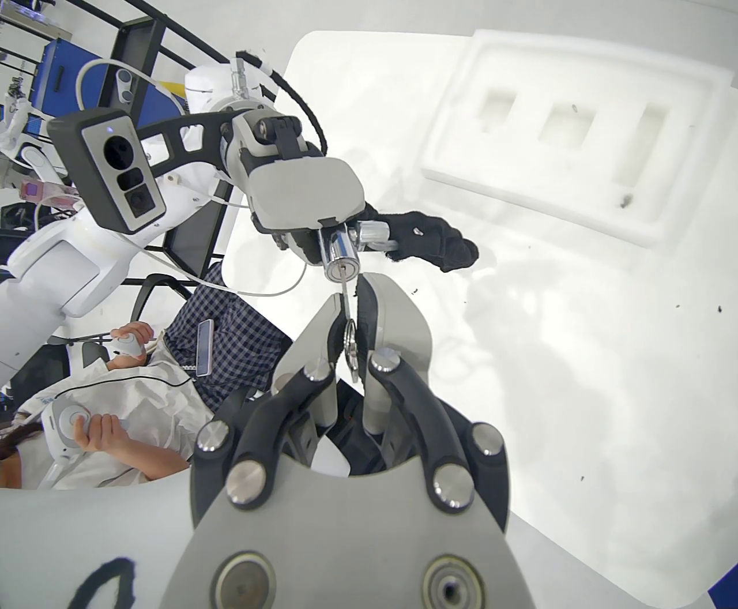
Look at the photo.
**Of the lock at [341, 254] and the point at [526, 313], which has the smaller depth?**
the lock at [341, 254]

